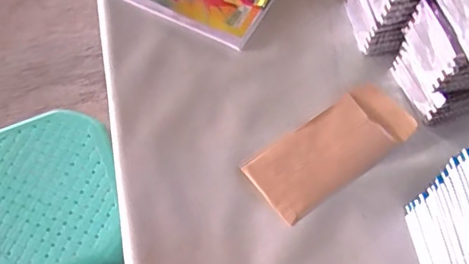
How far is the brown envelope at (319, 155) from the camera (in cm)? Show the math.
Edges: (264, 198), (397, 100)
Physical span ≈ 19.5 cm
Span in pixels = √((397 - 264)² + (198 - 100)²) = 165 px
Focal length ≈ 470 px
Distance from the camera = focal length · physical span / span in pixels = 470 · 19.5 / 165 = 55.5 cm
